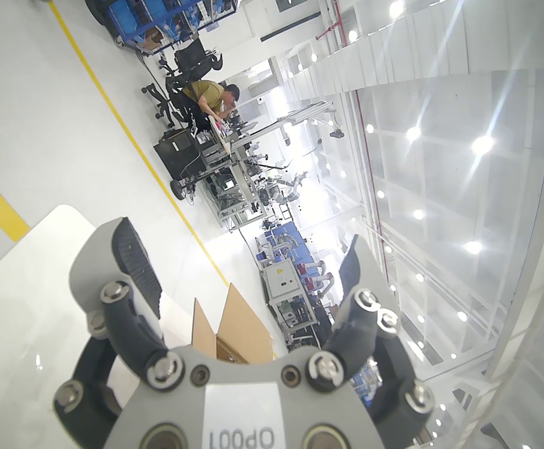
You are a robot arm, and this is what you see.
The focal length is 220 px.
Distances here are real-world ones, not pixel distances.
The spot at <434, 153> and the spot at <361, 119> are 2.11 m apart.
The spot at <434, 153> appears at a camera distance of 4.34 m.
The spot at <361, 119> lies at roughly 5.72 m from the camera.
The spot at <280, 43> and the spot at <388, 249> differ in depth, and the closer of them is the spot at <280, 43>.
